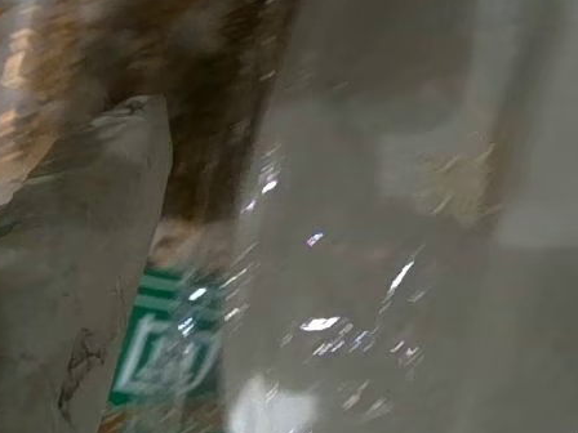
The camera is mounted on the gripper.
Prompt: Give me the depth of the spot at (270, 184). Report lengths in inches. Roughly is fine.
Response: 7 inches

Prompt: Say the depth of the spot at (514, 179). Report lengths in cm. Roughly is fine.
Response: 15 centimetres

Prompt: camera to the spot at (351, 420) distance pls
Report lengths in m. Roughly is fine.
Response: 0.18 metres

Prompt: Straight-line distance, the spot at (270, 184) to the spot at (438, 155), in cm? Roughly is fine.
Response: 3 centimetres

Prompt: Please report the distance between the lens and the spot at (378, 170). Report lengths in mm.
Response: 158 millimetres

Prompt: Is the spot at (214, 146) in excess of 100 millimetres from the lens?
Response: yes

